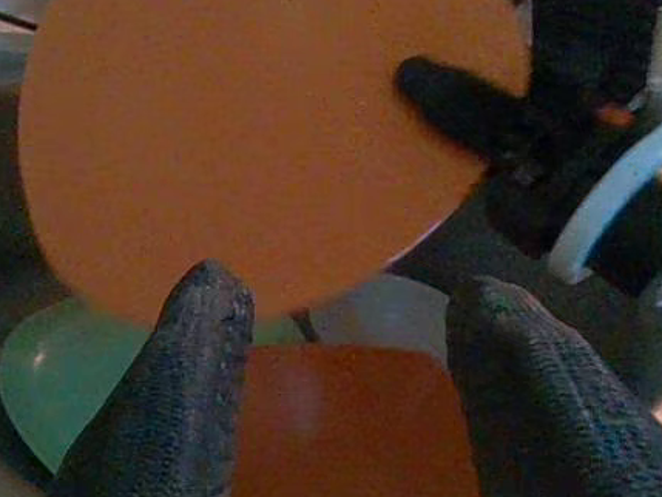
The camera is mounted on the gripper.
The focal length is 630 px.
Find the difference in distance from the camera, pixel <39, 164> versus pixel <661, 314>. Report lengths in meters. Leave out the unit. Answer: 0.046
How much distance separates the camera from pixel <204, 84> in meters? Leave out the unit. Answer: 0.282
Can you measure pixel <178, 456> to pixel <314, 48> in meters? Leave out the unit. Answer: 0.254
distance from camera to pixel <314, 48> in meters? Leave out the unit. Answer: 0.289
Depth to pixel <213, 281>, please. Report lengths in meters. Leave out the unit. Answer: 0.092
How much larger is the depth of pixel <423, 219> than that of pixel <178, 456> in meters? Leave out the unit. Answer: 0.186
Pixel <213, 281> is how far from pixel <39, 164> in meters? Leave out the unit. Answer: 0.215
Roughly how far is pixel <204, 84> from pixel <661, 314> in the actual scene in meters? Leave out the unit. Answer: 0.206
